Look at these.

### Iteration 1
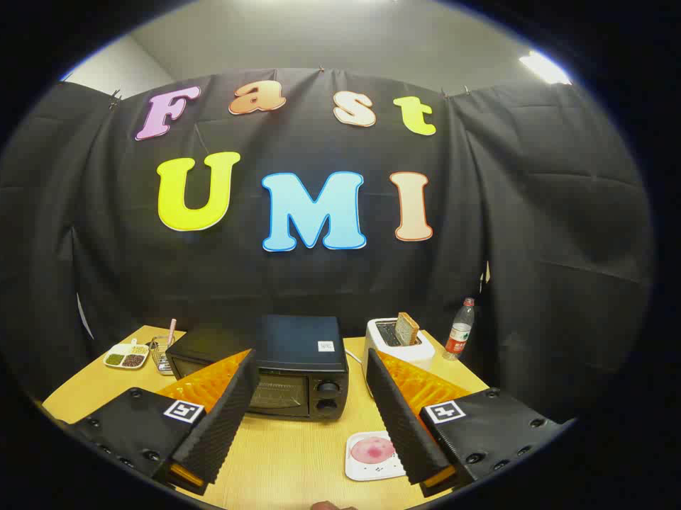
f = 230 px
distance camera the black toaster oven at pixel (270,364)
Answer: About 32.0 cm
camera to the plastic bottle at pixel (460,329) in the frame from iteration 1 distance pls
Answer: About 58.0 cm

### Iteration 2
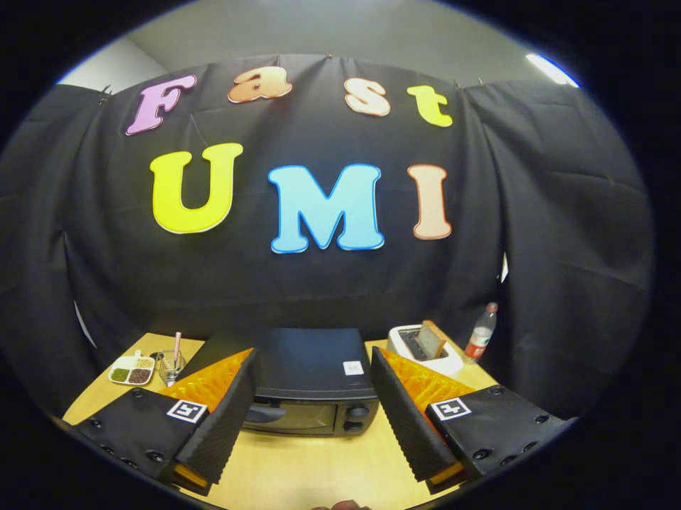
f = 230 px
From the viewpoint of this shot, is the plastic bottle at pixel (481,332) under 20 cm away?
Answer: No
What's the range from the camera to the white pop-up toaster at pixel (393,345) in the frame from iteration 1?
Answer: About 47.0 cm
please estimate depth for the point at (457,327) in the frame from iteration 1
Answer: About 59.0 cm
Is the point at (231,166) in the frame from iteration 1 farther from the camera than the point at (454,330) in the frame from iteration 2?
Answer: No
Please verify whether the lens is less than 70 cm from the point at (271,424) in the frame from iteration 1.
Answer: Yes
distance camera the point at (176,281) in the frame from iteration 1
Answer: About 65.6 cm
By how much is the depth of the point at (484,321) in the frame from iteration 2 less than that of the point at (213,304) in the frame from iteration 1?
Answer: 13.7 cm
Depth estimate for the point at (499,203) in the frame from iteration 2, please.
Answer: About 79.5 cm
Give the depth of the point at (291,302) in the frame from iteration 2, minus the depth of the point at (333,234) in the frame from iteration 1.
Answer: -10.3 cm
